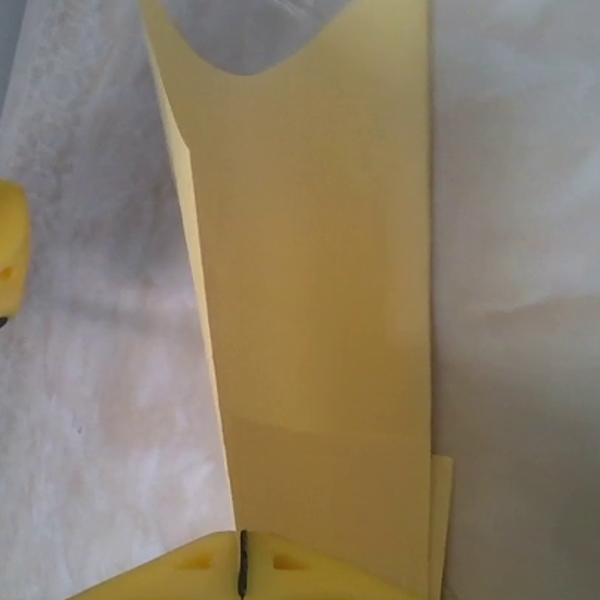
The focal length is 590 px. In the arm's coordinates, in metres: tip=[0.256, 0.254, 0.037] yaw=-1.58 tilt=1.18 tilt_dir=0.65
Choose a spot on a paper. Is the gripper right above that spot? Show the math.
Paper: pixel (303, 158)
Spot straight below the gripper: (353, 563)
Error right in the image ≈ -0.001 m
Error up in the image ≈ 0.088 m
Image right, in the arm's axes = (cos(yaw), sin(yaw)) = (cos(-1.58), sin(-1.58)) = (-0.009, -1.000)
Image up, in the arm's axes = (-sin(yaw), cos(yaw)) = (1.000, -0.009)
Move = error right * image right + error up * image up = -0.001 * (-0.009, -1.000) + 0.088 * (1.000, -0.009) = (0.088, 0.000) m
Goal = tip + move = (0.256, 0.254) + (0.088, 0.000) = (0.344, 0.254) m
Distance to move = sqrt(0.088^2 + 0.000^2) = 0.088 m
Lined up (within 0.02 m)? 0.088 >= 0.02, so no
